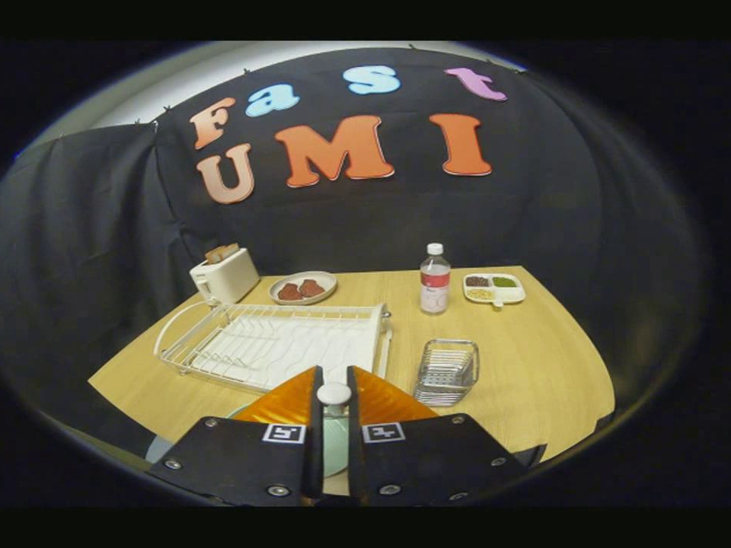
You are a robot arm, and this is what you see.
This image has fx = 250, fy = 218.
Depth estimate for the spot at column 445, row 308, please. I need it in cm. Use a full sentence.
The estimated depth of the spot at column 445, row 308 from the camera is 53.4 cm.
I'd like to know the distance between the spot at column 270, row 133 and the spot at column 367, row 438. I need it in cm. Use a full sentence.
The vector from the spot at column 270, row 133 to the spot at column 367, row 438 has a length of 96.4 cm.
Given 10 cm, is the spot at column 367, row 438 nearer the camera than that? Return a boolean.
true
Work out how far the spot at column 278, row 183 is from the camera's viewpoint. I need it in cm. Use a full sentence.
The spot at column 278, row 183 sits 78.6 cm from the camera.
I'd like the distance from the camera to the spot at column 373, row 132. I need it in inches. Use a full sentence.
Looking through the camera, the spot at column 373, row 132 is about 26.3 in away.
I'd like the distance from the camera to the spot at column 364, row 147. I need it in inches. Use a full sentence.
The spot at column 364, row 147 is at a depth of 27.4 in.
